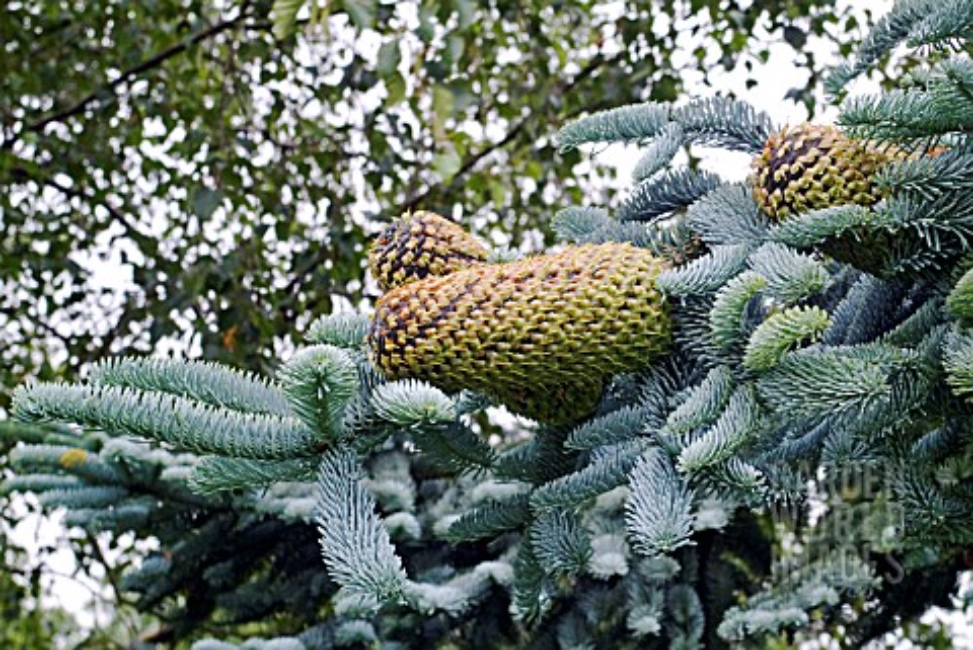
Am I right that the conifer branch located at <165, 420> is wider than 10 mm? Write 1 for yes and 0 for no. 1
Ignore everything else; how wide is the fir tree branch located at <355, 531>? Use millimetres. 30
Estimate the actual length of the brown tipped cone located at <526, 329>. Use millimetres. 145
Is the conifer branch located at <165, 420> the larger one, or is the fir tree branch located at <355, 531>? conifer branch
